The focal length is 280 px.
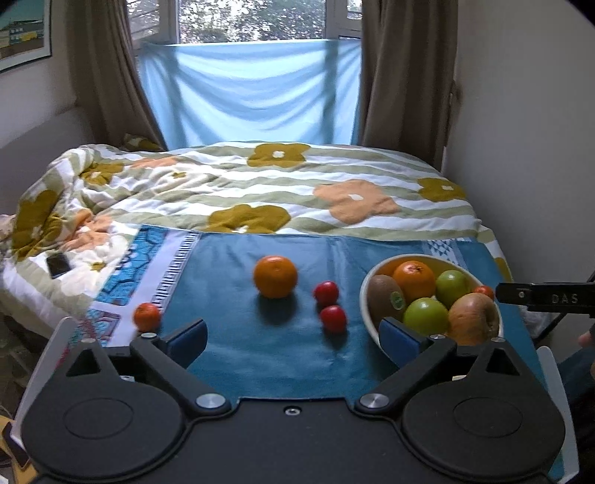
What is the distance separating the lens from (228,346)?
1.008 feet

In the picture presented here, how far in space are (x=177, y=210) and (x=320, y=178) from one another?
541mm

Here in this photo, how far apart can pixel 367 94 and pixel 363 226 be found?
0.926 m

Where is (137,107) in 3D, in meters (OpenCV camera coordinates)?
(-0.931, -0.903, 1.291)

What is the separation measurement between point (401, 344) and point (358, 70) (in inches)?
64.80

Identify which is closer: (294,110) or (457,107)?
(457,107)

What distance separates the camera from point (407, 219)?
2.785 ft

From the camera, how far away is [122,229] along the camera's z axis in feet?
2.696

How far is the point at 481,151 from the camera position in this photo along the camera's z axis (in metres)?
0.976

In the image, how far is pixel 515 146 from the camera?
2.418 feet

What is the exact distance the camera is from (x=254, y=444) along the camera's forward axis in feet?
0.158

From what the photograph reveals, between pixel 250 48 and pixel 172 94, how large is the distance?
0.544 m

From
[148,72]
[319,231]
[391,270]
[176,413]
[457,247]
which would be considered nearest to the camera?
[176,413]

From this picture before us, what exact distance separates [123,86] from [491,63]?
1.917 m

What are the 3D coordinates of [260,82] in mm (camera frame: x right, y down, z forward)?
(-183, -994, 1339)

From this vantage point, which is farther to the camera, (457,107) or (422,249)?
(457,107)

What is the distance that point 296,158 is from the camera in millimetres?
1155

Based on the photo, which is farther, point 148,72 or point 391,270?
point 148,72

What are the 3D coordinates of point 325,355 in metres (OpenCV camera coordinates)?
(0.036, 0.110, 0.298)

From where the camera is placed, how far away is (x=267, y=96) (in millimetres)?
1396

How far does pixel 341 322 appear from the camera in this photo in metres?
0.312

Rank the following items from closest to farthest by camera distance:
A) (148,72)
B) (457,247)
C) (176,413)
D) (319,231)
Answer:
(176,413), (457,247), (319,231), (148,72)

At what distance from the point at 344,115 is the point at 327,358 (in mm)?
1539
